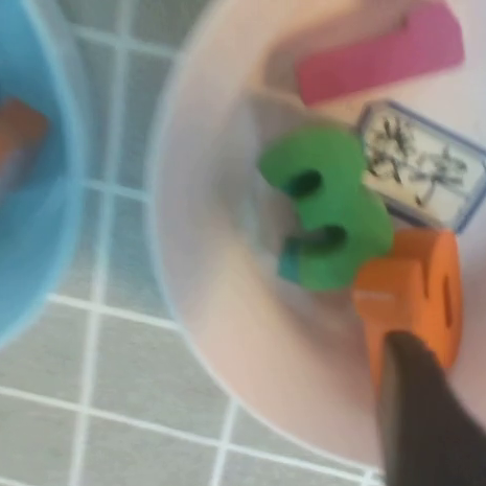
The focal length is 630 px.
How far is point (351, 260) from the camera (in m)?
0.157
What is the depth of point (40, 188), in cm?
18.5
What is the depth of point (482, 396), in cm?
16.4
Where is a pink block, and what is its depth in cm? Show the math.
Position in the image: (380, 53)
Edge pixels: (295, 75), (461, 28)
Size in pixels = √((461 - 295)² + (75 - 28)²) = 173 px
Real size ≈ 3.8 cm
Distance from the camera = focal length × real size / size in pixels = 630 × 3.8 / 173 = 13.8 cm
